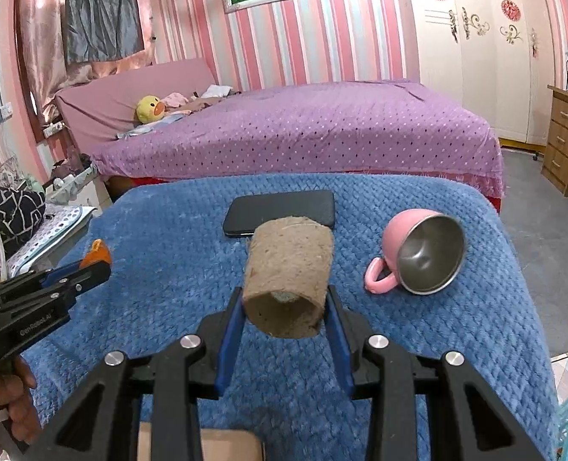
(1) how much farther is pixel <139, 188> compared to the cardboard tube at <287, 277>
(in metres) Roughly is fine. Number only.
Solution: 0.44
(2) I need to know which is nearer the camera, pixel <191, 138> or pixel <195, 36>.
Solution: pixel <191, 138>
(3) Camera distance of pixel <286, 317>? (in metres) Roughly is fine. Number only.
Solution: 0.12
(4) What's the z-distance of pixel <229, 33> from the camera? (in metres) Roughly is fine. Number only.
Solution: 2.28
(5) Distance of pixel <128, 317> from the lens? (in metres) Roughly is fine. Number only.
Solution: 0.26
